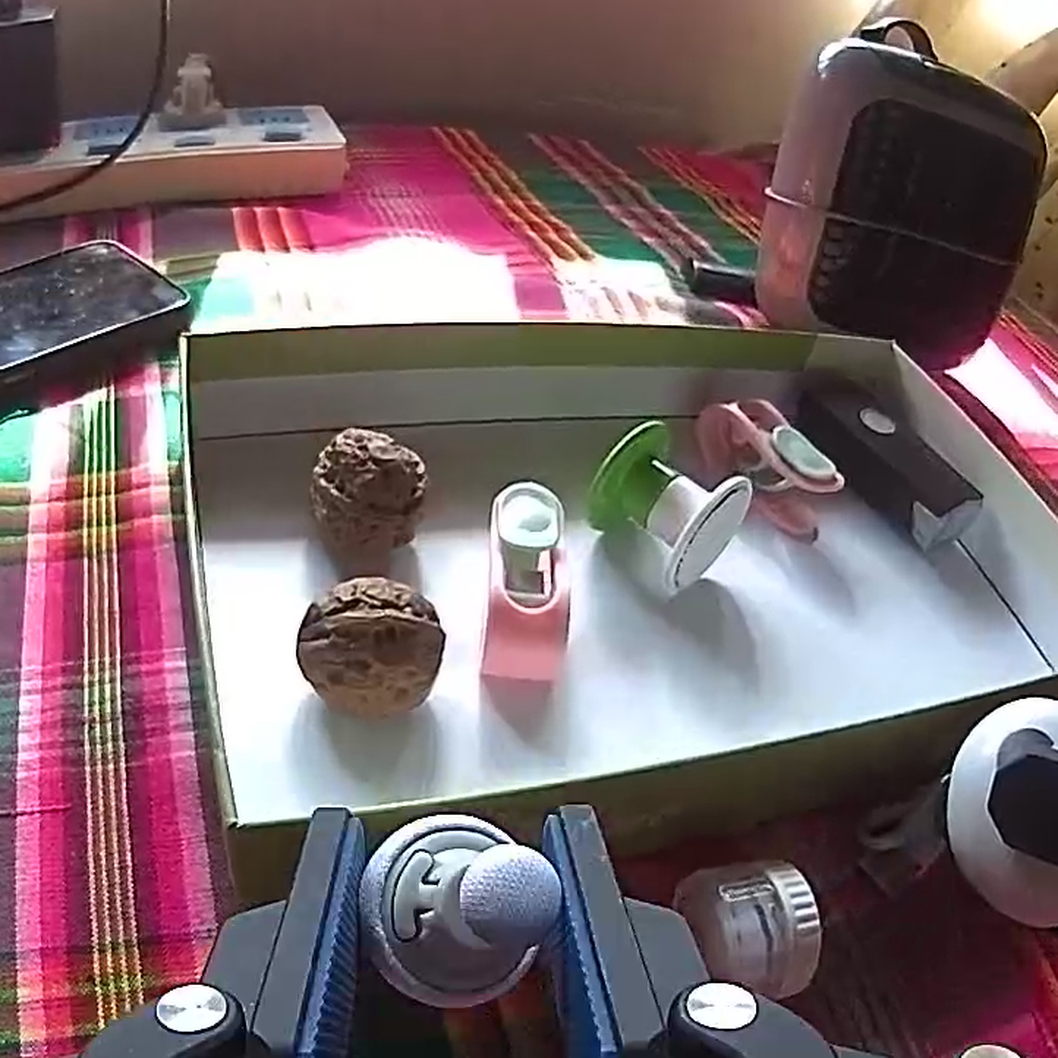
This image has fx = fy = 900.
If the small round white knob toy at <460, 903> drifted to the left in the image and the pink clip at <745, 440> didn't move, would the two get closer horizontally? No
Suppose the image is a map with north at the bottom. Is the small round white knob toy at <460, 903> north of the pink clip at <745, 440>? Yes
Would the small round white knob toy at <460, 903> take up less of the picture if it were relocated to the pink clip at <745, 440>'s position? Yes
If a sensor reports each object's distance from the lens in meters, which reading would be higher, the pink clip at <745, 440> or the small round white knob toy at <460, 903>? The pink clip
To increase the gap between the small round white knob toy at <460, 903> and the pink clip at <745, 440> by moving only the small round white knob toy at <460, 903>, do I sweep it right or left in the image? Left
